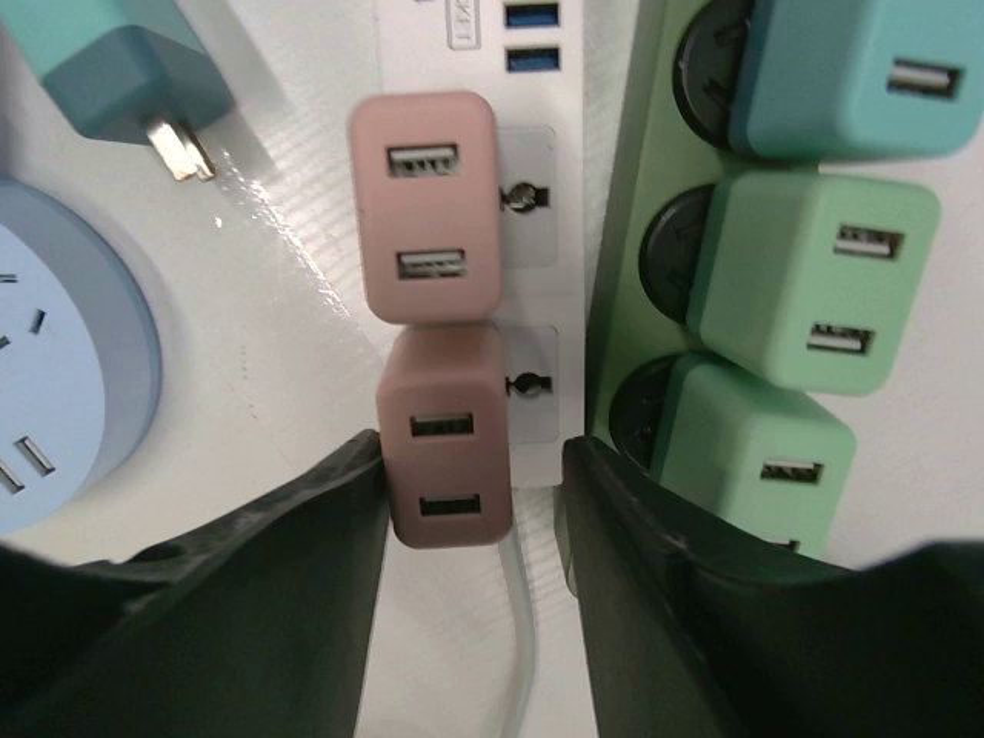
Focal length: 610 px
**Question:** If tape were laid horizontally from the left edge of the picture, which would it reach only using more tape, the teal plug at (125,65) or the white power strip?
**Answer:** The white power strip

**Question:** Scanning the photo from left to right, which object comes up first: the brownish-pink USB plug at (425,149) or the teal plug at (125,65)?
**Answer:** The teal plug

